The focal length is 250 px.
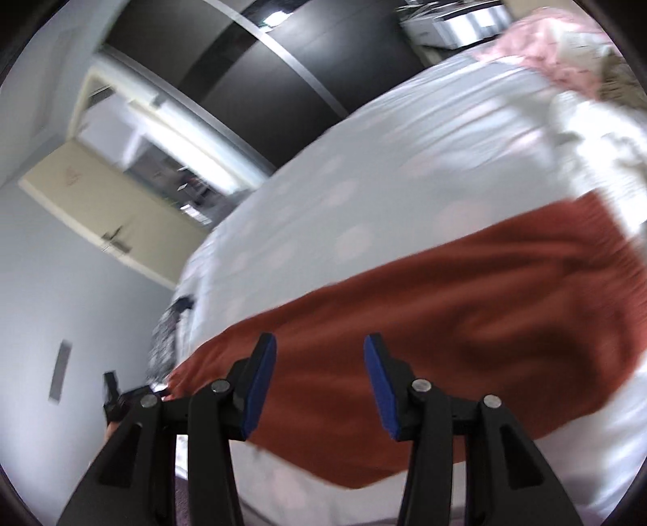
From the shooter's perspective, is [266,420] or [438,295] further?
[266,420]

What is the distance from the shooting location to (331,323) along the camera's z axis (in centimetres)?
30.0

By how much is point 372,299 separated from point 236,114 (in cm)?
180.8

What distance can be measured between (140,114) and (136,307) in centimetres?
159.5

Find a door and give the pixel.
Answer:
[105,219]

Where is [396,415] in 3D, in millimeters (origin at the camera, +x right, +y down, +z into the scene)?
(26, 47, 69)

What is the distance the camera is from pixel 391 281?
0.26m

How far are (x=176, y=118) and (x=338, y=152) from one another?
1663 mm

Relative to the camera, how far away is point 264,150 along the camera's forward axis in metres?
1.73

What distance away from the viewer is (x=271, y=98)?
136.9 cm

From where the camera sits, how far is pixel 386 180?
0.40 metres

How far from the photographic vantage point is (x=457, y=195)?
28.3 cm

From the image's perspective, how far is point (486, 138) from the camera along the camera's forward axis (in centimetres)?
27.8

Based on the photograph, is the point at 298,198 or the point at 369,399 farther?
the point at 298,198

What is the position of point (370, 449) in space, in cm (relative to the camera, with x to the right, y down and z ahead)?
(5.2, 17.5, 19.6)

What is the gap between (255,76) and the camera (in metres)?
1.23

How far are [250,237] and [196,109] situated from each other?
150.6cm

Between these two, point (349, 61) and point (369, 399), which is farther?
point (349, 61)

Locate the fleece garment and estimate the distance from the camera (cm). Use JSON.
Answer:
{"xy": [465, 308], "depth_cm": 18.9}
